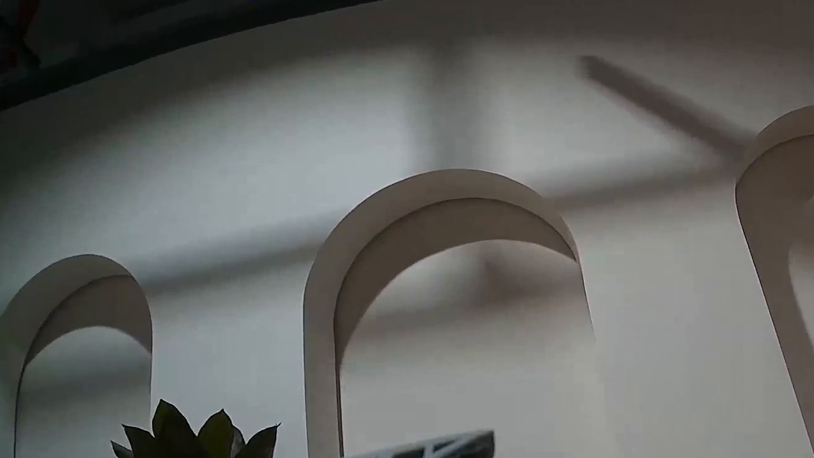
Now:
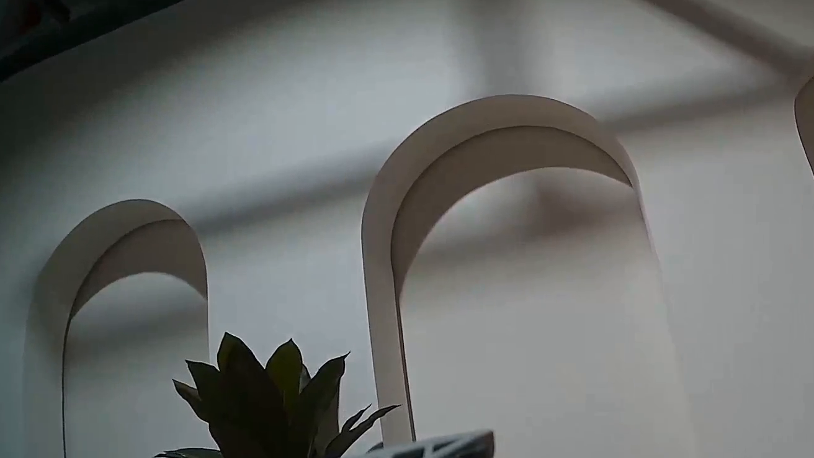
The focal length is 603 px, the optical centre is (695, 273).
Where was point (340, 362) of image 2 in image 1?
[272, 432]
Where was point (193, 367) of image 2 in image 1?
[130, 431]
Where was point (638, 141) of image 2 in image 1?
[581, 217]
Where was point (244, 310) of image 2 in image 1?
[182, 376]
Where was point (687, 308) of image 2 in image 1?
[621, 385]
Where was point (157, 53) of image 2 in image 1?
[121, 108]
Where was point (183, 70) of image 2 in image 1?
[145, 128]
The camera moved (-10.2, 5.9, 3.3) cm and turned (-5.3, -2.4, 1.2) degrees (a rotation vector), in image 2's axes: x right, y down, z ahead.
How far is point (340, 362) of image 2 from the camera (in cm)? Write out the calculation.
Same point in image 1: (272, 432)
Lens distortion: too large to triangulate
Estimated depth: about 131.1 cm
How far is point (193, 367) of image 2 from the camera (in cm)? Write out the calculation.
Same point in image 1: (130, 431)
Lens distortion: too large to triangulate
Estimated depth: about 114.7 cm
